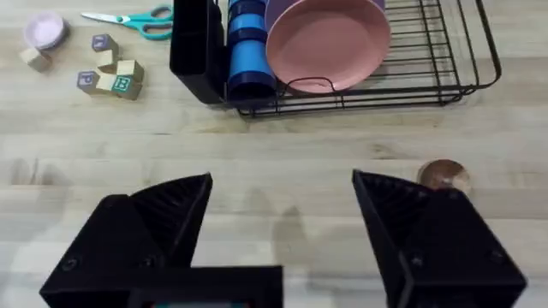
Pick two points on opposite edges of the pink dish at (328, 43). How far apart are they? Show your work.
Physical size: about 17.5 cm
Edges: (266, 46), (389, 46)
Size in the image = 389 - 266 = 123 px
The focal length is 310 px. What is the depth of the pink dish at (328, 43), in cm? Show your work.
Distance = focal length * physical size / size in the image = 310 * 17.5 / 123 = 44.1 cm
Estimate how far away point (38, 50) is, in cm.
60.4
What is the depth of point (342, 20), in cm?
42.9
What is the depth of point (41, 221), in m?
0.506
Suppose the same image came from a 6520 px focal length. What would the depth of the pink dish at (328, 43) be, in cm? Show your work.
Distance = focal length * physical size / size in the image = 6520 * 17.5 / 123 = 927.6 cm
